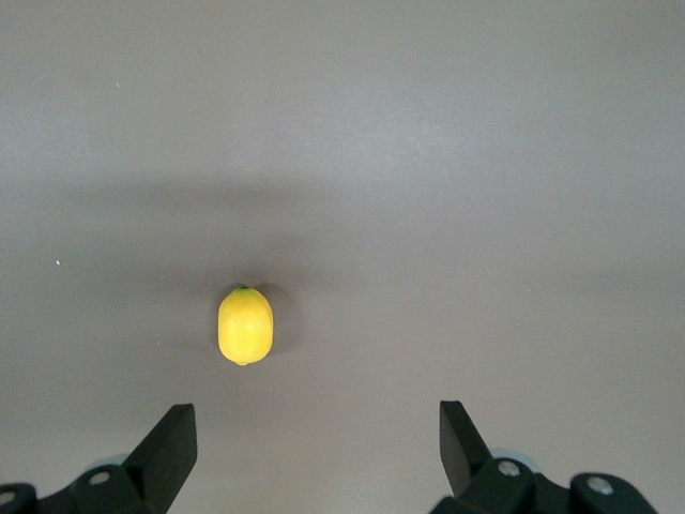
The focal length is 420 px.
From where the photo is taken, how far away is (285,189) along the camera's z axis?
0.469 meters

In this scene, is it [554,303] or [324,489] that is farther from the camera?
[324,489]

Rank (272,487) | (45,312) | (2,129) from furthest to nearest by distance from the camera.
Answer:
1. (272,487)
2. (45,312)
3. (2,129)

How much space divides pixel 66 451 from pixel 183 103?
0.459 m

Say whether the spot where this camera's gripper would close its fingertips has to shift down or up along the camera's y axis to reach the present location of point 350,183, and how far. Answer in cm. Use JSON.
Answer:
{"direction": "up", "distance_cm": 14.5}

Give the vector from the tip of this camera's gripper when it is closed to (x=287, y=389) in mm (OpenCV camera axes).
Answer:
(-62, 106, 360)

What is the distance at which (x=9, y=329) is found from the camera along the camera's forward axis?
48.5 centimetres

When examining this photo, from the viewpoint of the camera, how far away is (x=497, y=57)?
1.479ft

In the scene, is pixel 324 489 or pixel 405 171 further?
pixel 324 489

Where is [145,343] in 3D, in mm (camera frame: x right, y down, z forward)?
(-243, 102, 500)

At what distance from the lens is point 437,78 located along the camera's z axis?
452 mm

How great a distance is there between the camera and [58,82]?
0.431m

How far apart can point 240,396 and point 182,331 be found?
11.0 cm

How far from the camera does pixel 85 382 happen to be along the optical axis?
1.659 ft

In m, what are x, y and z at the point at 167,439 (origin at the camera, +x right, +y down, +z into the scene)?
(-0.054, 0.055, 0.124)

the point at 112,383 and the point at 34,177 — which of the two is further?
the point at 112,383

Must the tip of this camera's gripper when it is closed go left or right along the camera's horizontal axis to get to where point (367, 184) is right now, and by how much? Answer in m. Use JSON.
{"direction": "right", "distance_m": 0.036}

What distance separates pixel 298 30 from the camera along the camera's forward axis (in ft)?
1.424

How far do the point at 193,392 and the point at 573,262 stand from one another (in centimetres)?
50.0

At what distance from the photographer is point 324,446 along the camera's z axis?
54.5 centimetres

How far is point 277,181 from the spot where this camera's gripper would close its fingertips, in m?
0.343

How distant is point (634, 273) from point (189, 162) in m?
0.553

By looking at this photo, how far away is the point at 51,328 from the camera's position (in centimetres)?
48.8

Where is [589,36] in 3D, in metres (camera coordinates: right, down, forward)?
(0.268, -0.244, 0.451)

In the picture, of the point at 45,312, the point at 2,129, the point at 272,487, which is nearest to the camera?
the point at 2,129

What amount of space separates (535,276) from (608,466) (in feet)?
1.017

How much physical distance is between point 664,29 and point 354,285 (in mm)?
446
